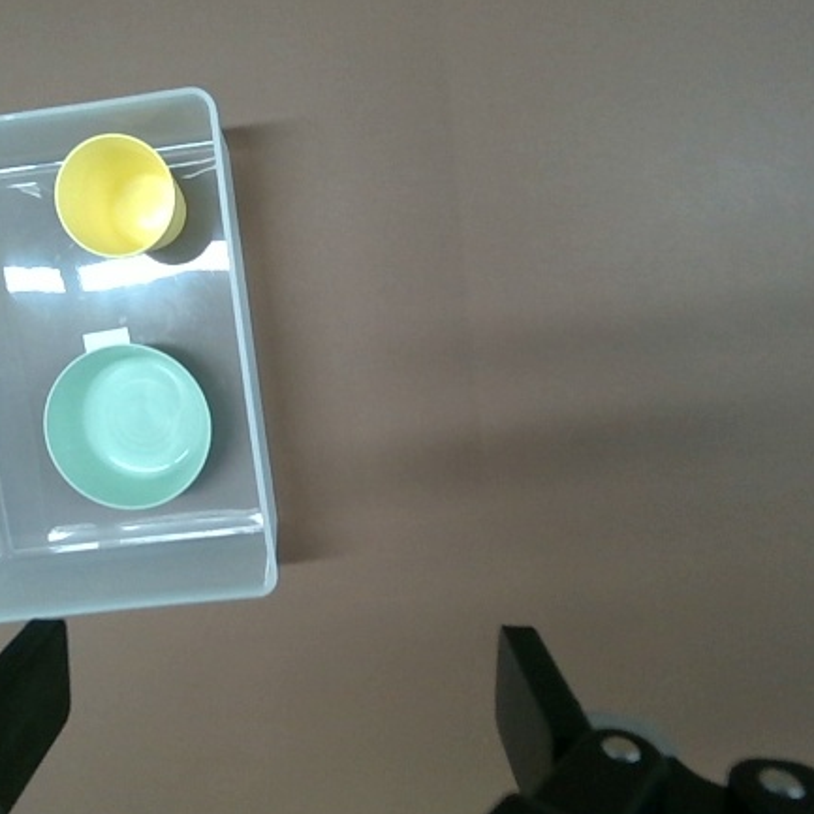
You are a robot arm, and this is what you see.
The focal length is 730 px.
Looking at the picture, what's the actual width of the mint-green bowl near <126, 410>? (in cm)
~12 centimeters.
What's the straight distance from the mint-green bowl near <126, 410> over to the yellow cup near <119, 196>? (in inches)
~6 inches.
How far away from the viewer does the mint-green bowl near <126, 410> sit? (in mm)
~561 millimeters.
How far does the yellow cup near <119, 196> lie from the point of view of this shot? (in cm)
~54 centimeters.
